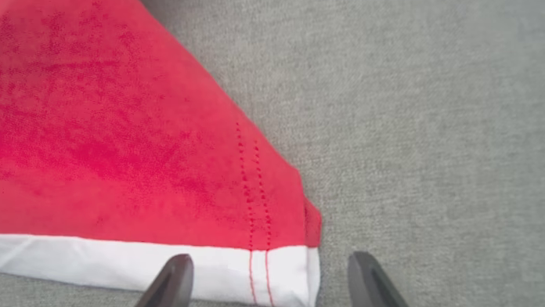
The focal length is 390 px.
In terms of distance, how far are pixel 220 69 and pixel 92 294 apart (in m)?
0.091

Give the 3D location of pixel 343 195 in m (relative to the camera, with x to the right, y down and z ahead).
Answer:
(0.022, 0.013, 0.120)

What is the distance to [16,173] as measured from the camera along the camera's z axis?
0.466 feet

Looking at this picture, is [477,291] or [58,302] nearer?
[477,291]

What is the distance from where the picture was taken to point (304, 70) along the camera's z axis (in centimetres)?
13.0

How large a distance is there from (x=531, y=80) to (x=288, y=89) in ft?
0.232

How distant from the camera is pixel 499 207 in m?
0.110

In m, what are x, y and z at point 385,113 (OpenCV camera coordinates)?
(0.035, -0.012, 0.122)

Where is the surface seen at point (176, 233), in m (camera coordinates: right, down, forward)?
(-0.030, 0.025, 0.118)

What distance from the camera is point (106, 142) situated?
0.132 meters

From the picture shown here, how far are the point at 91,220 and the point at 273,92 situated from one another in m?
0.074

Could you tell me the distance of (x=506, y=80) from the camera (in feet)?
0.382

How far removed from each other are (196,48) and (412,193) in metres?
0.089

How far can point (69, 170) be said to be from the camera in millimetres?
139

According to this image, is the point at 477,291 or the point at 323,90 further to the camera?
the point at 323,90

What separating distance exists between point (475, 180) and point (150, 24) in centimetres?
11.2

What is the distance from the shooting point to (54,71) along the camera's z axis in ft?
0.432

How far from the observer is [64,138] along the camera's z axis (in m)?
0.137

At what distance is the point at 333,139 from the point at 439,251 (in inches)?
1.79

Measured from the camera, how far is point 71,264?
126 millimetres
